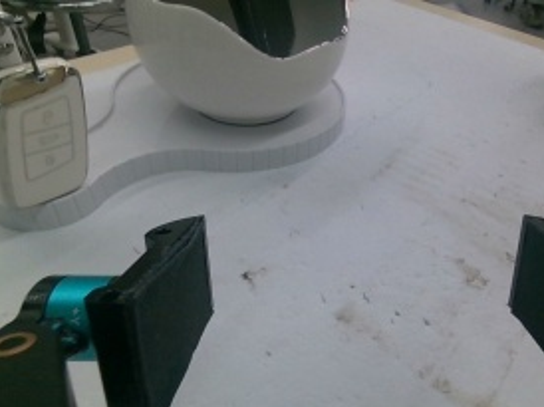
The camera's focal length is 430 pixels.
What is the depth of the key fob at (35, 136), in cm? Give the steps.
Real size: about 6.2 cm
Edges: (28, 64), (43, 200)
Apparent size = sqrt((43 - 28)^2 + (200 - 64)^2) = 137 px
Depth = focal length * real size / apparent size = 430 * 6.2 / 137 = 19.5 cm
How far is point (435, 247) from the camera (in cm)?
24.0
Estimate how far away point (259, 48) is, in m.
0.240
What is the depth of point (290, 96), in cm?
25.7
